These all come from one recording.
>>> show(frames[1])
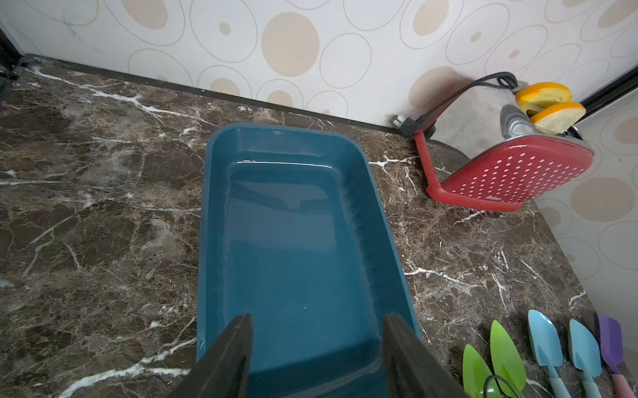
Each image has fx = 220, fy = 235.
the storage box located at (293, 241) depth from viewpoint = 14 in
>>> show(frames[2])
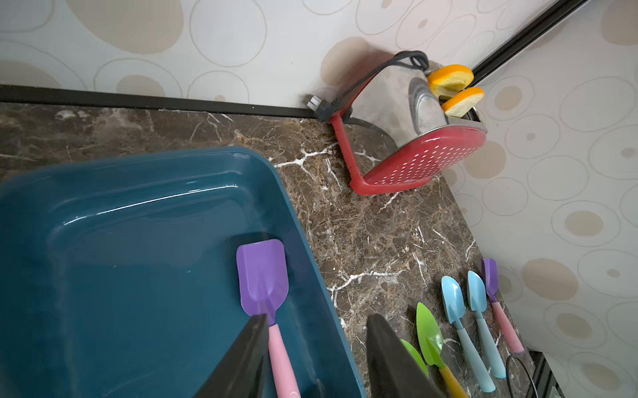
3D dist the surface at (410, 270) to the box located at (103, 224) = 20 in
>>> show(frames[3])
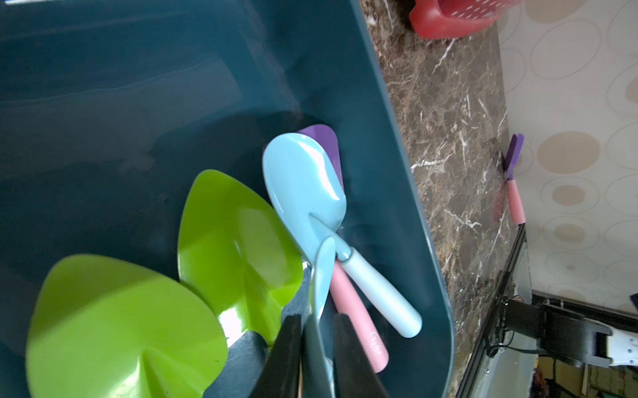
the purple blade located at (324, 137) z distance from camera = 6 in
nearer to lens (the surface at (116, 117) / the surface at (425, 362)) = The surface at (116, 117)
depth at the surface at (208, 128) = 5 in
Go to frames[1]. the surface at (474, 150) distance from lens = 16 in
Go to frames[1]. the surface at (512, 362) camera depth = 15 in
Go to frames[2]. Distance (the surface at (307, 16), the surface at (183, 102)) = 9 in
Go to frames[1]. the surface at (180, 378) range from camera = 10 in
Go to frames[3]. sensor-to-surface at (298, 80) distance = 6 in
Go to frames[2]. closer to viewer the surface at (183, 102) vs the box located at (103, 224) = The box located at (103, 224)
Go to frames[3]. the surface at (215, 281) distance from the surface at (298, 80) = 5 in
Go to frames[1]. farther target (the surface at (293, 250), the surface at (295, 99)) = The surface at (295, 99)
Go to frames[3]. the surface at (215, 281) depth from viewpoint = 5 in
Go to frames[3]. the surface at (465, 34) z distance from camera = 13 in
